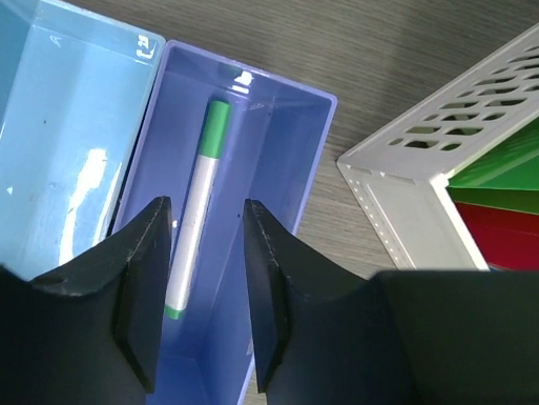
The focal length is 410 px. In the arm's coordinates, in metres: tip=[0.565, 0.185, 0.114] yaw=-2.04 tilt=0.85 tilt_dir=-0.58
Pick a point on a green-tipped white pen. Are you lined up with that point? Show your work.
Green-tipped white pen: pixel (210, 145)
Where the gripper would land if it went straight down: (190, 187)
Error right in the picture ≈ 0.010 m
Error up in the picture ≈ 0.023 m
Picture right, in the arm's axes = (cos(yaw), sin(yaw)) = (cos(-2.04), sin(-2.04)) = (-0.452, -0.892)
Picture up, in the arm's axes = (-sin(yaw), cos(yaw)) = (0.892, -0.452)
Move = error right × picture right + error up × picture up = 0.010 × (-0.452, -0.892) + 0.023 × (0.892, -0.452) = (0.016, -0.019) m
Target = tip + move = (0.565, 0.185) + (0.016, -0.019) = (0.581, 0.166) m
Length of the move = √(0.016² + (-0.019)²) = 0.025 m
Lined up (within 0.02 m)? 0.025 ≥ 0.02, so no
